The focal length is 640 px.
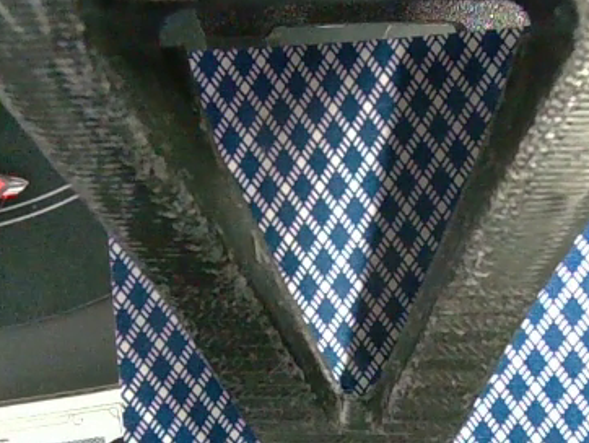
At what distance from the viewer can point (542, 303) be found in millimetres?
70

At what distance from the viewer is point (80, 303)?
0.285 meters

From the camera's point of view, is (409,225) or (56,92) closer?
(56,92)

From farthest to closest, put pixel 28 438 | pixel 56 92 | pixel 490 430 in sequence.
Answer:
pixel 28 438
pixel 490 430
pixel 56 92

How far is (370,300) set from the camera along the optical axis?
0.076 metres

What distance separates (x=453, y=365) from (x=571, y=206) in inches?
0.77

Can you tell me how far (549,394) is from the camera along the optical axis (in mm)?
70

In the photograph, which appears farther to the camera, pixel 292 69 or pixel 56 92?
pixel 292 69

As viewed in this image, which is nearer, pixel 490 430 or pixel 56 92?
pixel 56 92

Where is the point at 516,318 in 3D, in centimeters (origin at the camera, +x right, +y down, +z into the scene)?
(2.1, 0.9, 5.9)

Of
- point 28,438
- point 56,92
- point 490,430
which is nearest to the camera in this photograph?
point 56,92

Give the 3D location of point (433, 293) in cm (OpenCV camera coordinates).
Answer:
(1.3, 0.7, 6.0)

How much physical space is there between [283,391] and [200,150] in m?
0.026

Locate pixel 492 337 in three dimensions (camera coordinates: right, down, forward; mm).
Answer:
(19, 11, 59)

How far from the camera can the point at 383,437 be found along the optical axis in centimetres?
6.8

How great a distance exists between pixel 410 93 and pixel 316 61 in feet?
0.037

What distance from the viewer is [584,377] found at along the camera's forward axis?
70 millimetres

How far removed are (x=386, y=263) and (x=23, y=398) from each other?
24.3 cm

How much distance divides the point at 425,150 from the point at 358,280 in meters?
0.017

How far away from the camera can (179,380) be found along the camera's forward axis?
0.261ft

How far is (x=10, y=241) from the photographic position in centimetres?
29.3

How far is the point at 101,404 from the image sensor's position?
262mm
